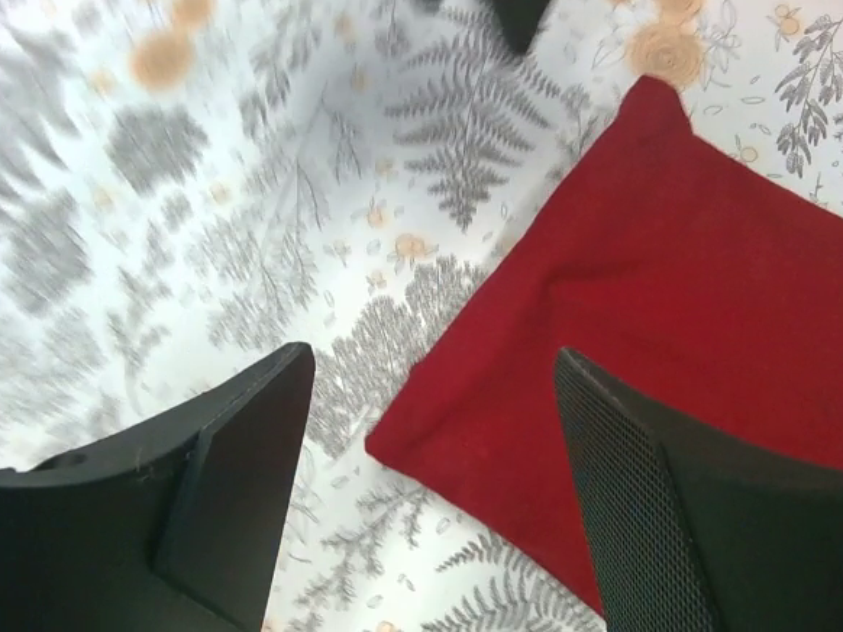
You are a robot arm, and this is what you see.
(1) What is the distance that the fingertips are from the red cloth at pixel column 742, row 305?
Solution: 22.4 cm.
